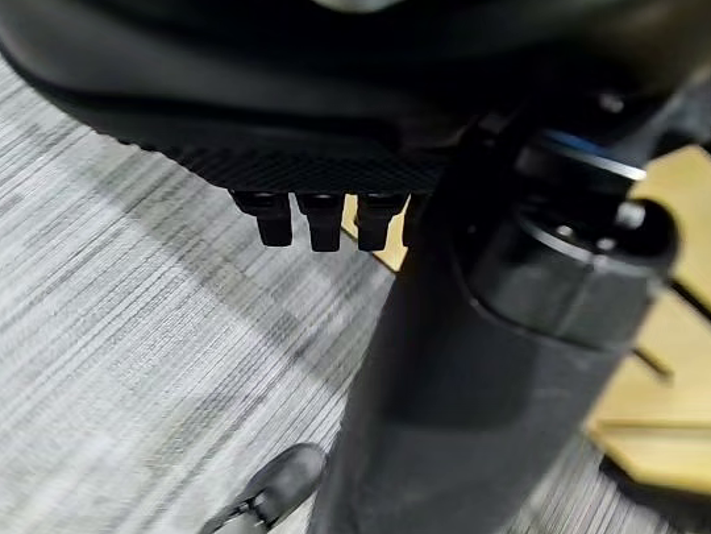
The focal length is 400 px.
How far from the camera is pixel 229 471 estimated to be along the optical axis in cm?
52.0

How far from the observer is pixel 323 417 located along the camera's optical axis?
0.57 metres

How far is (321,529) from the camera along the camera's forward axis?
0.09 m

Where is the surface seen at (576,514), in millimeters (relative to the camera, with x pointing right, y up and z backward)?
(341, -382, -591)

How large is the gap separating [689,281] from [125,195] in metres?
0.70

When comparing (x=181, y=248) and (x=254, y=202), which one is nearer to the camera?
(x=254, y=202)

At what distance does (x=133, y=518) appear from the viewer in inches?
18.96

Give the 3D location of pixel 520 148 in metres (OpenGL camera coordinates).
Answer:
(0.021, 0.015, -0.052)

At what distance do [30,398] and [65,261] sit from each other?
194mm

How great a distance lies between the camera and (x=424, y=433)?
64 mm

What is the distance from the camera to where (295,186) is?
3.56 inches

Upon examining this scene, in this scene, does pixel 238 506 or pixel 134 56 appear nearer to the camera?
pixel 134 56

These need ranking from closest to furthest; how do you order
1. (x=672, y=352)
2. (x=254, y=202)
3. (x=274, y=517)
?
(x=254, y=202)
(x=672, y=352)
(x=274, y=517)

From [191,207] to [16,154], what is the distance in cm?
27.5

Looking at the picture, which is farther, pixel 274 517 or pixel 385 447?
pixel 274 517

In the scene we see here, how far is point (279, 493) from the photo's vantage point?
475 millimetres

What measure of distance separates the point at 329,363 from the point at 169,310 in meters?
0.25

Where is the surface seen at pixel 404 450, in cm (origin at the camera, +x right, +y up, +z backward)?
(0.9, -3.2, -6.7)

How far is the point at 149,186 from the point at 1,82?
0.997 feet

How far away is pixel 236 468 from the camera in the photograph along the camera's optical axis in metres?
0.52

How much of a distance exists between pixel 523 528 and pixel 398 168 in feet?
2.25

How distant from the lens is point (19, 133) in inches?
25.02

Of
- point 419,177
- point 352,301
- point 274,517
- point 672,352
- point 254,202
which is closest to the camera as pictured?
point 419,177
